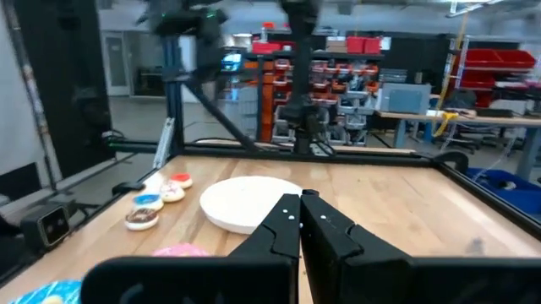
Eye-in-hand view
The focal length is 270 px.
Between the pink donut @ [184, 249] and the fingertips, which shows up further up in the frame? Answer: The fingertips
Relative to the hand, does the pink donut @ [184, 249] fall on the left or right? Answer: Left
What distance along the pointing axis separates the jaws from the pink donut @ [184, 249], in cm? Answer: ~18.1 centimeters
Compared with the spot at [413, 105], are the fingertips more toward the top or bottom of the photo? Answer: Bottom
